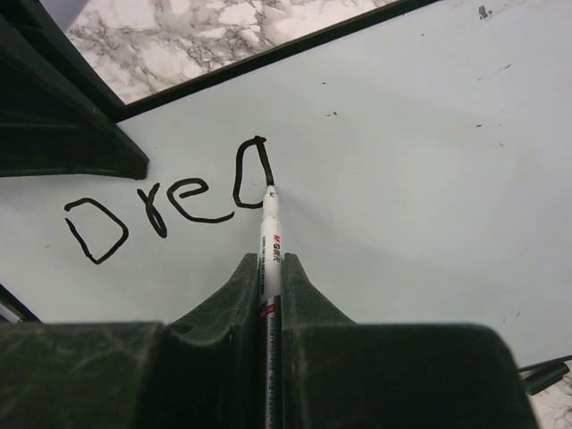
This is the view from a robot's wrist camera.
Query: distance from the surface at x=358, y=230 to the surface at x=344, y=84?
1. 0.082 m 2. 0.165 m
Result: 1.
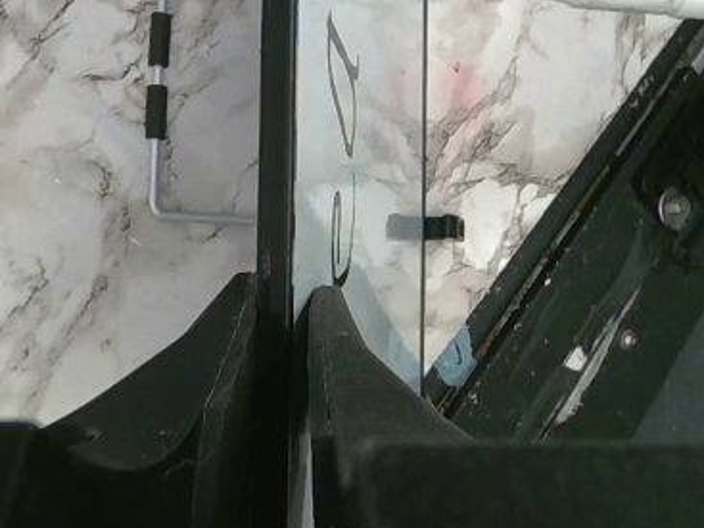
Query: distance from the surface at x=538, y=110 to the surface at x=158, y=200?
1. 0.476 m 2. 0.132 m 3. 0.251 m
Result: 3.
